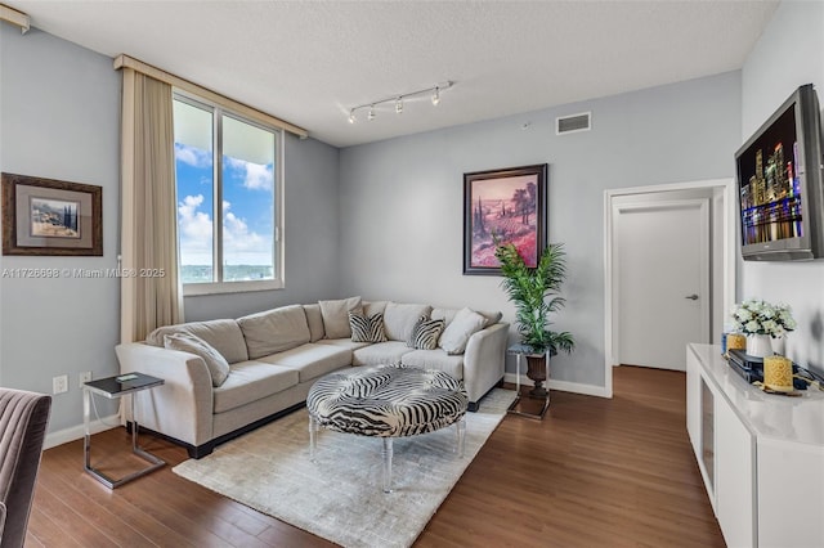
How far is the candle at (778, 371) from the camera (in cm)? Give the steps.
Edge pixels: (778, 355), (778, 391)
Physical size ≈ 15.8 cm
Apparent size = 391 − 355 = 36 px
Focal length ≈ 390 px
Depth = focal length × physical size ÷ apparent size = 390 × 15.8 ÷ 36 = 171.2 cm
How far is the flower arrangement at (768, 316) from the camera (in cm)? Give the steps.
Edge pixels: (731, 315), (796, 323)
Physical size ≈ 33.0 cm
Apparent size = √((796 − 731)² + (323 − 315)²) = 65 px
Depth = focal length × physical size ÷ apparent size = 390 × 33.0 ÷ 65 = 198.0 cm
